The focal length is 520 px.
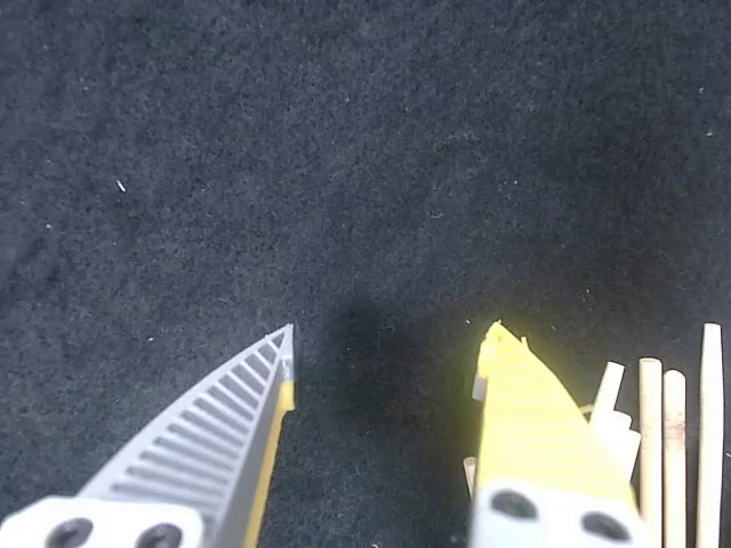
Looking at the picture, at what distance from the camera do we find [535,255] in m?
0.15

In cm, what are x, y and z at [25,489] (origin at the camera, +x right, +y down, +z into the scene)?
(-9.0, 6.1, 14.3)

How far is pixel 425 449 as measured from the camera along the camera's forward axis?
0.487ft

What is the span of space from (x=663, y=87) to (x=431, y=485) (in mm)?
129

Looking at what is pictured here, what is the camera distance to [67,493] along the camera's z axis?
5.66 inches

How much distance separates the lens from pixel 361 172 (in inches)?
5.55

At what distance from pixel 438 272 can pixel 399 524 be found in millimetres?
73

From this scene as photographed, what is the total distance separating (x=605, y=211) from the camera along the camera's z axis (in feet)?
0.48

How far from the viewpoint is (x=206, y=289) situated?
5.56 inches

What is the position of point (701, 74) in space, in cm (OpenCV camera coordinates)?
(9.8, -5.4, 14.5)

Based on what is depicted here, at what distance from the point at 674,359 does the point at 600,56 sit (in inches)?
3.47

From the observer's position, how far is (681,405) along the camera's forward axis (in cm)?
15.1

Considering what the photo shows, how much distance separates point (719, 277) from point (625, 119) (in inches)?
2.10

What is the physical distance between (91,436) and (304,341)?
0.209ft

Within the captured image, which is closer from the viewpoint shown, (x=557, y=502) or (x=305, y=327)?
(x=557, y=502)

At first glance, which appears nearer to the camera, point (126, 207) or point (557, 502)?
point (557, 502)

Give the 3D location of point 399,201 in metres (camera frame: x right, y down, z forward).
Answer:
(0.013, -0.018, 0.142)

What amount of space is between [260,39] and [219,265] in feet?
0.20

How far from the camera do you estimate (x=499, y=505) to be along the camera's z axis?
0.07m

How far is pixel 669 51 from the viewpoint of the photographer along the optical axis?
0.472 ft

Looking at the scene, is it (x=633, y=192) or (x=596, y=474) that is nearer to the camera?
(x=596, y=474)
